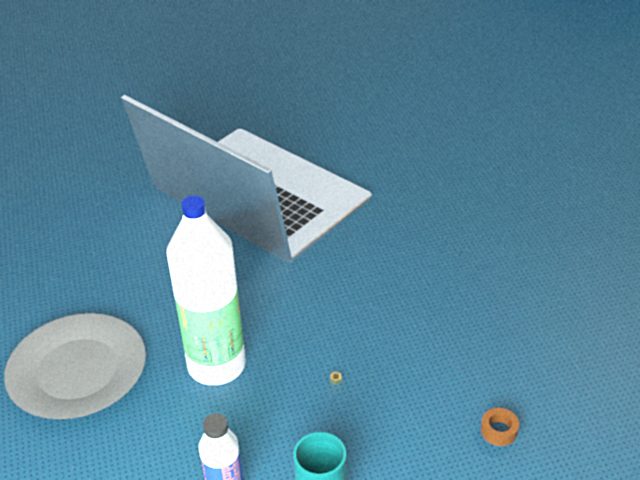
Length of the straight line joining the bottle at pixel (206, 296) and the plate at pixel (74, 366)?
=> 0.29 m
In this picture, how far from the camera is the spot at pixel (88, 343)?
=> 1.44 m
What's the distance from my viewpoint to the plate at pixel (74, 366)?
=> 1.41 m
The spot at pixel (81, 56) and the bottle at pixel (206, 296): which is further from the camera?
=> The spot at pixel (81, 56)
distance camera the laptop at pixel (245, 183)
=> 1.48 m
In the actual world, the spot at pixel (226, 337) is how far from the laptop at pixel (245, 183)?
=> 0.28 m
In terms of distance from the camera, does the spot at pixel (226, 337) exceed the spot at pixel (85, 280)? Return a boolean.
=> False
